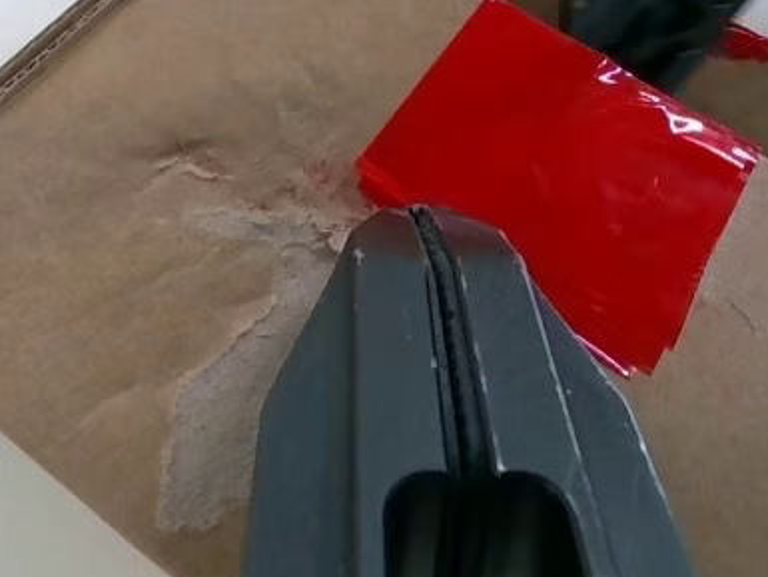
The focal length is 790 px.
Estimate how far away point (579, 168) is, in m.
0.108
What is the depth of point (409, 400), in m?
0.062
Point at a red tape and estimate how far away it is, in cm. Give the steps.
Location: (557, 166)
Endpoints: (422, 78), (703, 270)
Apparent span = √((703 − 422)² + (270 − 78)²) = 340 px
True span ≈ 4.7 cm
Distance from the camera = focal length × true span ÷ apparent span = 790 × 4.7 ÷ 340 = 10.9 cm
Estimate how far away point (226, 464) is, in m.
0.087
